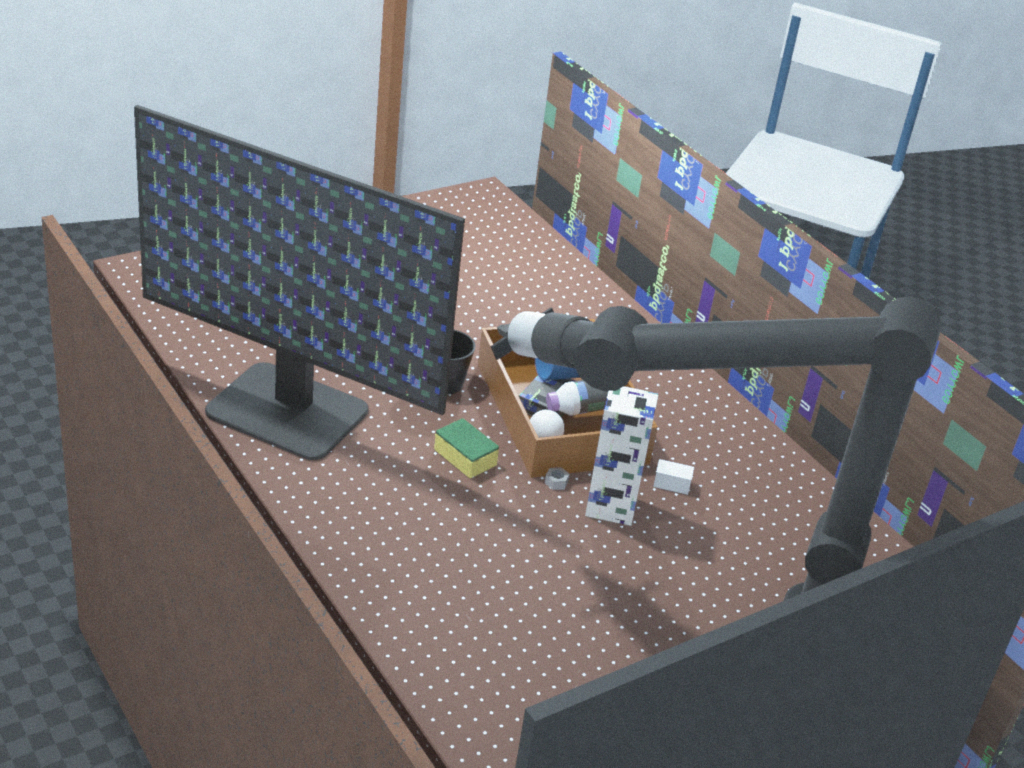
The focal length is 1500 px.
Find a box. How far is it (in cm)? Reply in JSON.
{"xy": [621, 454], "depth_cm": 217.6}
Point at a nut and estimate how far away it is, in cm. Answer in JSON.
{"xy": [560, 479], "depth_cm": 229.3}
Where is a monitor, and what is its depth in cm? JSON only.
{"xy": [297, 279], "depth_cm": 221.9}
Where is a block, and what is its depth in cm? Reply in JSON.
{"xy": [673, 477], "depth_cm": 231.0}
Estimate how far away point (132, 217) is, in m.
4.50
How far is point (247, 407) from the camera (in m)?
2.36
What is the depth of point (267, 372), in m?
2.44
